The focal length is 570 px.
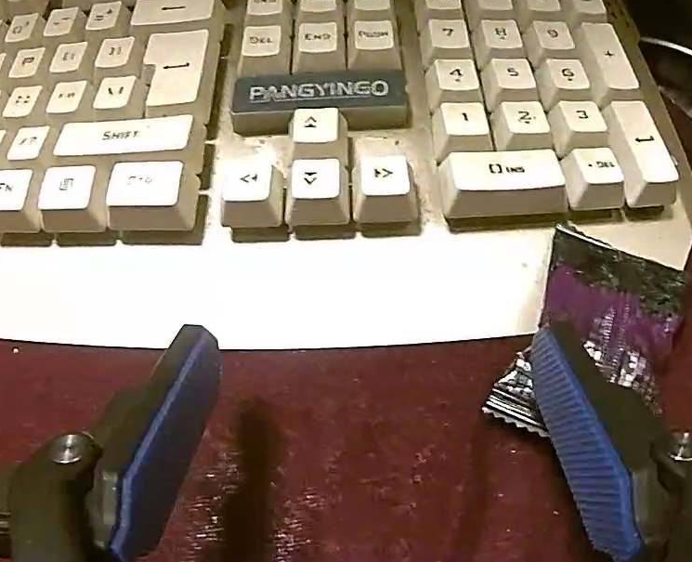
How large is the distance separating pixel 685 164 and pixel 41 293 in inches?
8.47

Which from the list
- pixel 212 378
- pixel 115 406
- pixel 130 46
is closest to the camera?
pixel 115 406

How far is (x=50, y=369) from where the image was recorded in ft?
0.487

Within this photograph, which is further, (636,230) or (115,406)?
(636,230)

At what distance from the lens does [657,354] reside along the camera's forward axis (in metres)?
0.129

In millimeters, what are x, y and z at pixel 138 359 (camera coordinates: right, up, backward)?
(-57, -23, -150)

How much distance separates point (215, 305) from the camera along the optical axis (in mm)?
156

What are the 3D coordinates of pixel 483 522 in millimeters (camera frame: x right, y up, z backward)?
(31, -57, -122)

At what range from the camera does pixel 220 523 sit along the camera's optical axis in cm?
12.6

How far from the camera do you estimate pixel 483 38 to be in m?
0.174

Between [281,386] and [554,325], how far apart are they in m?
0.069

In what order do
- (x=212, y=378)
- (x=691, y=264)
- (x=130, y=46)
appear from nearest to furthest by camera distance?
(x=212, y=378) → (x=691, y=264) → (x=130, y=46)

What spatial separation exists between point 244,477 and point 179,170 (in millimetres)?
84

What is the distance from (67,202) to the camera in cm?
15.2

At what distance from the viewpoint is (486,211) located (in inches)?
6.08

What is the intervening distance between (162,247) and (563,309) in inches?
4.46

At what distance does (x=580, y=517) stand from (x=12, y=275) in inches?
6.86

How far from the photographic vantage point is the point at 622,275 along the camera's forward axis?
0.466 ft

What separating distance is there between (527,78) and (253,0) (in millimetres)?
99

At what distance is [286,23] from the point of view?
180 millimetres

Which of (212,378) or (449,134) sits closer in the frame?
(212,378)

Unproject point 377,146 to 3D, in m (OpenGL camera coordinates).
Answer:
(0.010, 0.041, -0.173)

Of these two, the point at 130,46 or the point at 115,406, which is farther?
the point at 130,46
